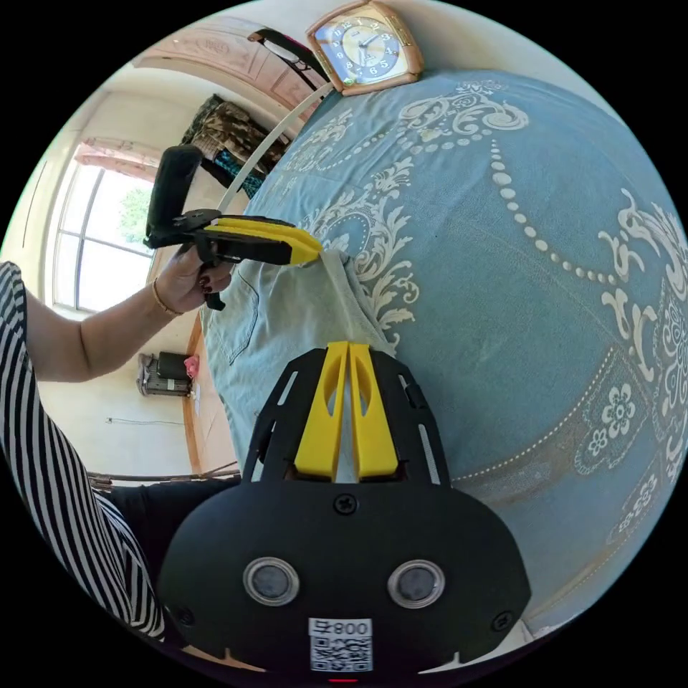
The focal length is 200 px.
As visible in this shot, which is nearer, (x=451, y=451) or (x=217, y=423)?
(x=451, y=451)

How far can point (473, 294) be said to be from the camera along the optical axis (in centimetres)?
16.0

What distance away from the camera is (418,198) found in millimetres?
204

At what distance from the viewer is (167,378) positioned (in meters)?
3.208

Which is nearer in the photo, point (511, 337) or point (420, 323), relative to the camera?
point (511, 337)

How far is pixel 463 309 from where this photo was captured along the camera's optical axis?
16.5 cm

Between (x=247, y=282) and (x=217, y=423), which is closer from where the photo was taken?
(x=247, y=282)

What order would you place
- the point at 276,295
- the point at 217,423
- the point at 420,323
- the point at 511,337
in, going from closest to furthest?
the point at 511,337, the point at 420,323, the point at 276,295, the point at 217,423

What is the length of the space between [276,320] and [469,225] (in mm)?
302

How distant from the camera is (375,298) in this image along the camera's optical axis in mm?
227

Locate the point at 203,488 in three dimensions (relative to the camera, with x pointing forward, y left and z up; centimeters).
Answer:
(36.4, 35.0, -34.5)

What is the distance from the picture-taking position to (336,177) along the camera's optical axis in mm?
318

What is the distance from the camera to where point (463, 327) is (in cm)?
16.3

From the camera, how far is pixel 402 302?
205 mm

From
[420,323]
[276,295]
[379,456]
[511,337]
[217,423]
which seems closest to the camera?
[379,456]

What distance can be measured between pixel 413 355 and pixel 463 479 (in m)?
0.129

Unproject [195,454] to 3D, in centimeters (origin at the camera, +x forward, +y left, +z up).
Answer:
(310.0, 297.2, -206.1)

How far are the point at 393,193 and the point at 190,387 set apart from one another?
4.760m

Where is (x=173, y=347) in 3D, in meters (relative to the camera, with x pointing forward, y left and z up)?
(3.409, 3.606, 0.096)

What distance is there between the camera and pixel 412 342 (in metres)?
0.193

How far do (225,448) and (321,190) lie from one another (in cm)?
281.0

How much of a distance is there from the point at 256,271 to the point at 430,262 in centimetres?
32.9

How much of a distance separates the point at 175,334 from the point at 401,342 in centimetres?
461.0
